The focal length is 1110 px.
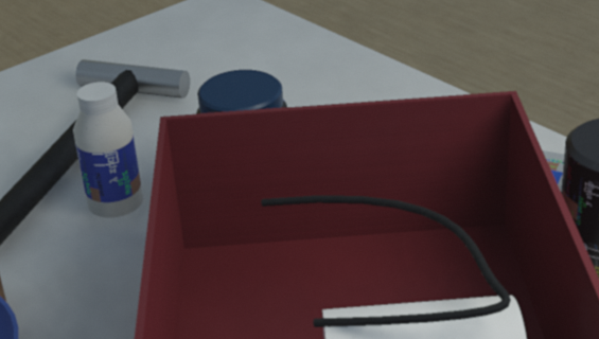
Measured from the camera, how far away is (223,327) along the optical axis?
785 mm

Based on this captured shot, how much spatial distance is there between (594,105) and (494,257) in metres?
1.775

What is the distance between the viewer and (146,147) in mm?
999

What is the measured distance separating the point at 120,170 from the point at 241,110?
0.138m

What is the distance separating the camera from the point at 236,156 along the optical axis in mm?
821

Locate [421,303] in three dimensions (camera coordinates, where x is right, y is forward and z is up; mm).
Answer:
(73, 665, -80)

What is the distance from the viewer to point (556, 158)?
2.945ft

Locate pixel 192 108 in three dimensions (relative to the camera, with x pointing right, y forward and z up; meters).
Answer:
(-0.102, 1.054, 0.058)

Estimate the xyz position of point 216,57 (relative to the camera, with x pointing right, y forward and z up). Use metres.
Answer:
(-0.085, 1.140, 0.115)

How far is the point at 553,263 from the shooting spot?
27.99 inches

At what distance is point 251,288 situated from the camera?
0.820 meters

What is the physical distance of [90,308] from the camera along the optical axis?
2.677 ft

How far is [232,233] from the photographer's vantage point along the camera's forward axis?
0.860 m

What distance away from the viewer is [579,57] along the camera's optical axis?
2.710 m
